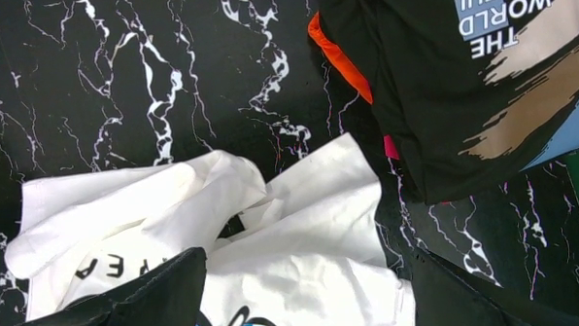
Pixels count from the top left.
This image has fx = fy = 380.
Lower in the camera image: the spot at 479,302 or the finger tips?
The spot at 479,302.
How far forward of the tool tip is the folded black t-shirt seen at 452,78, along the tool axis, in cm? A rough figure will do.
18 cm.
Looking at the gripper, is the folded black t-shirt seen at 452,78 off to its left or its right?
Right.
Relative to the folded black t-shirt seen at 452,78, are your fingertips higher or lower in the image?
Lower.
